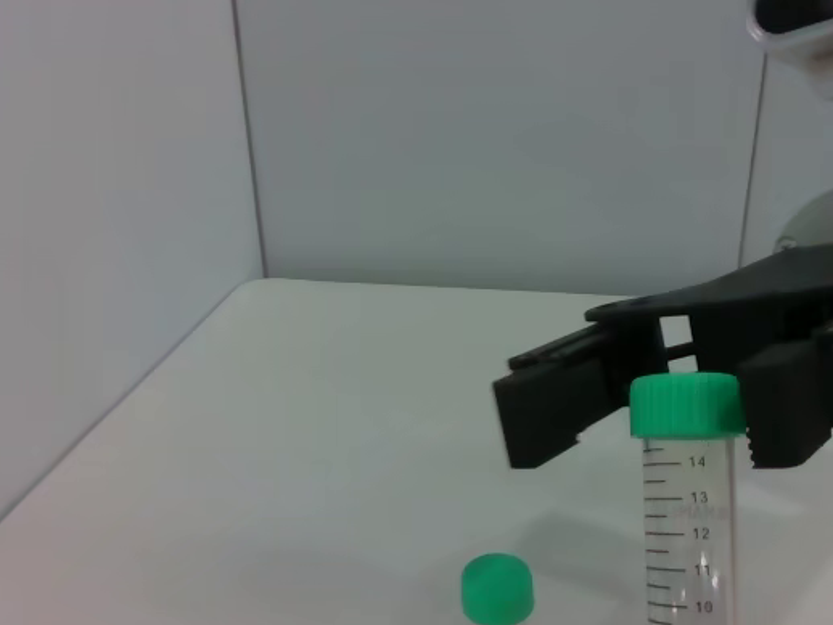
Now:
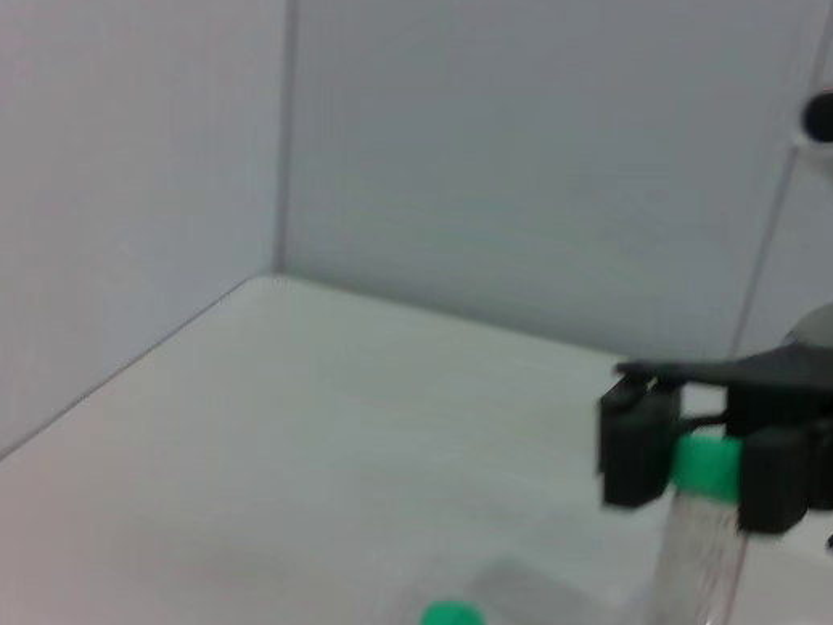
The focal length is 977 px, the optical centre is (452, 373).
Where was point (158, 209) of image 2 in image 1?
[127, 227]
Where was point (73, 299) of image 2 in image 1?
[55, 331]
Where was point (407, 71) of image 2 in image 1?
[357, 46]
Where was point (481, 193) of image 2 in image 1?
[454, 158]
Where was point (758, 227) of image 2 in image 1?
[742, 140]
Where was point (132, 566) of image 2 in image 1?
[161, 589]
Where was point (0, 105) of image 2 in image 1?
out of view
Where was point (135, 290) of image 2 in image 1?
[119, 313]
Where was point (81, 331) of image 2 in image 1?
[70, 363]
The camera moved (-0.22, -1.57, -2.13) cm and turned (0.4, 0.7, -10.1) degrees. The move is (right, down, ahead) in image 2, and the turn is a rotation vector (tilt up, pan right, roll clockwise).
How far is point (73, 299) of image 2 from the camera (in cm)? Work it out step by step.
Match in image 1: (55, 331)
Lens distortion: small
Corrected for the turn = (55, 331) rotated by (-0.4, -0.7, 10.1) degrees = (54, 267)
Disparity in y = 267 - 299 = -32 px
Pixels from centre = 267 - 373 = -106 px
Depth = (focal length · move down - pixels from centre · move ahead) / disparity = (977 · (-1.57) - (-106) · (-2.13)) / (-32) = (-1533.89 - 225.78) / (-32) = -1759.67 / (-32) = 55.0 cm
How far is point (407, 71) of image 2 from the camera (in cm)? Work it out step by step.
Match in image 1: (357, 46)
Lens distortion: small
Corrected for the turn = (357, 46) rotated by (-0.4, -0.7, 10.1) degrees = (403, 41)
Disparity in y = 41 - 71 = -30 px
Pixels from centre = 41 - 373 = -332 px
Depth = (focal length · move down - pixels from centre · move ahead) / disparity = (977 · (-1.57) - (-332) · (-2.13)) / (-30) = (-1533.89 - 707.16) / (-30) = -2241.05 / (-30) = 74.7 cm
